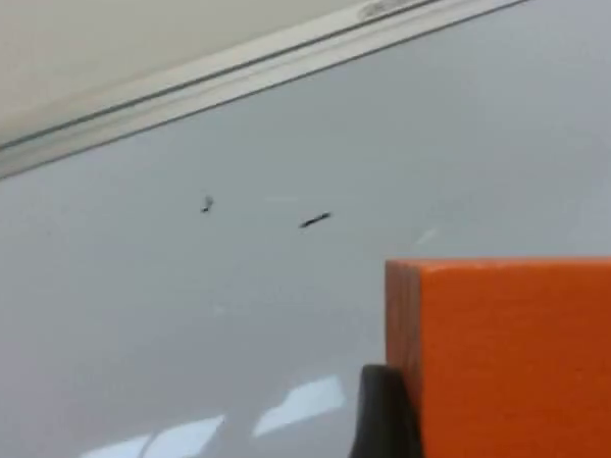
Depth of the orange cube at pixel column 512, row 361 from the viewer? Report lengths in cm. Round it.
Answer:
10 cm.
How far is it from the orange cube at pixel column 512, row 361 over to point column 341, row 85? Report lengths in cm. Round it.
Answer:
18 cm.
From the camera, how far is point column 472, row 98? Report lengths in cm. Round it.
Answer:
27 cm.
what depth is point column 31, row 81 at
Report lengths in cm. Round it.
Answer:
25 cm.
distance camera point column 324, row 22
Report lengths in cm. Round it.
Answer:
26 cm.
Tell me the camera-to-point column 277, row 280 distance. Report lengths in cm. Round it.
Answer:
26 cm.
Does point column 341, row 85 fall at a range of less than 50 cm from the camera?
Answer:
Yes.
